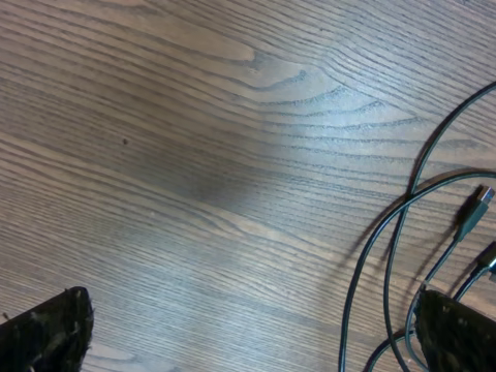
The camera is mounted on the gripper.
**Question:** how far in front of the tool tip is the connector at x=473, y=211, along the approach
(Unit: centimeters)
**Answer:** 16.6

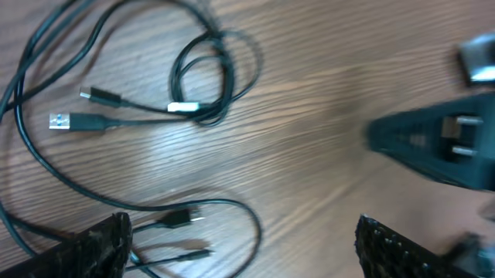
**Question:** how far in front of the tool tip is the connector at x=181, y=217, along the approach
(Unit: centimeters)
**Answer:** 13.4

